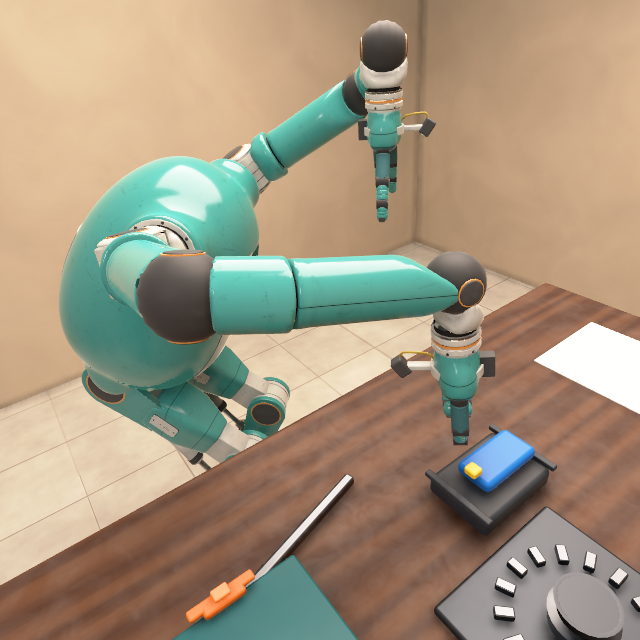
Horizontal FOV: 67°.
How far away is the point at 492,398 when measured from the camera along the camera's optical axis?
0.851 m

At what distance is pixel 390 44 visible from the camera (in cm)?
70.9

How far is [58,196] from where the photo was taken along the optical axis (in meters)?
1.877

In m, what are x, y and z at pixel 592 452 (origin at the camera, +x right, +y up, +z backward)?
(0.412, -0.200, -0.735)

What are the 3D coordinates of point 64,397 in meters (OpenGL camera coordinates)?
(-1.103, -0.335, -2.099)

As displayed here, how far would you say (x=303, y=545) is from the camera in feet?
2.108

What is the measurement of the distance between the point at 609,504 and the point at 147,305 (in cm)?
64.6

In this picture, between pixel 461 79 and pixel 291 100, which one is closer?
pixel 291 100

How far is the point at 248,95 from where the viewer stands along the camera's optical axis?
2159mm

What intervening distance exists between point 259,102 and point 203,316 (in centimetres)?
201.1

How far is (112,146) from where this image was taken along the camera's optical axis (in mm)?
1919

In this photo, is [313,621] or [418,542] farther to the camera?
[418,542]

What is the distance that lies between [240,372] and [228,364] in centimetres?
4.1

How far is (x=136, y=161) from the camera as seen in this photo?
1.993 m

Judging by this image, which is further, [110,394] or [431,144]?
[431,144]

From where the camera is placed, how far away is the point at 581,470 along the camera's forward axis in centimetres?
70.9

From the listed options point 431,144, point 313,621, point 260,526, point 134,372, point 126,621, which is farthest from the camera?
point 431,144

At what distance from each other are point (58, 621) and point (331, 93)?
100.6 cm

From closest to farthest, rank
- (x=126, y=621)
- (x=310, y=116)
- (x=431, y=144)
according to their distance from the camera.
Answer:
(x=126, y=621), (x=310, y=116), (x=431, y=144)

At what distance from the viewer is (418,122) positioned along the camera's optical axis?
9.214ft

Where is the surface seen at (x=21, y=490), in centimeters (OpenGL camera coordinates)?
(-103.3, -59.0, -168.3)

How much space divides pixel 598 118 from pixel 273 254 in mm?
1588

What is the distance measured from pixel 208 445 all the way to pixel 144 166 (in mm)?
626
